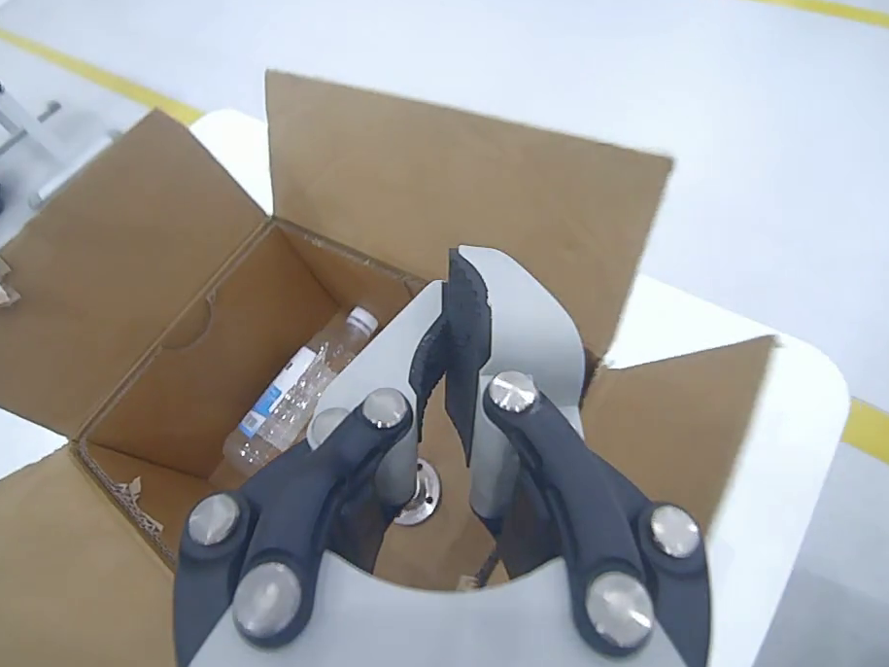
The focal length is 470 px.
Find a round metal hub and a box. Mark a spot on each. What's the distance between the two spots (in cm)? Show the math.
Round metal hub: at (429, 474), depth ≈ 41.0 cm
Box: at (157, 300), depth ≈ 36.2 cm
Difference in the image plane ≈ 26.0 cm
Depth difference = 41.0 - 36.2 = 4.8 cm
Total distance = sqrt(difference in the image plane^2 + depth difference^2) = sqrt(26.0^2 + 4.8^2) = 26.4 cm
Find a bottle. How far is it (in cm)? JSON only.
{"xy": [283, 410], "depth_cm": 41.6}
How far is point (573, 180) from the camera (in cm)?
25.4
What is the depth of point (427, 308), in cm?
11.5
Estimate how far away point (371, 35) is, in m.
1.98
